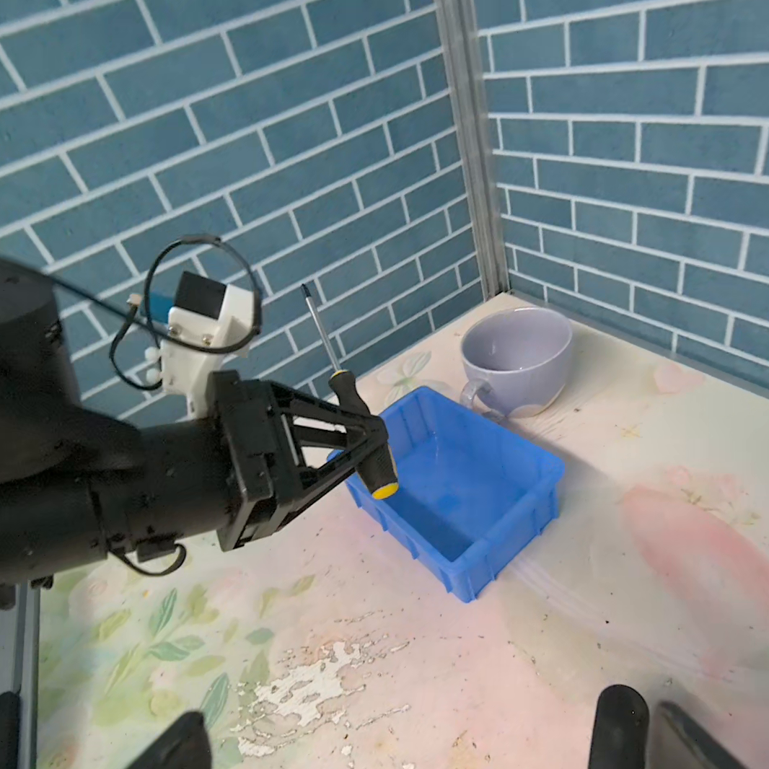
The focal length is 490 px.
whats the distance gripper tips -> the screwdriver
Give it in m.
approximately 0.178 m
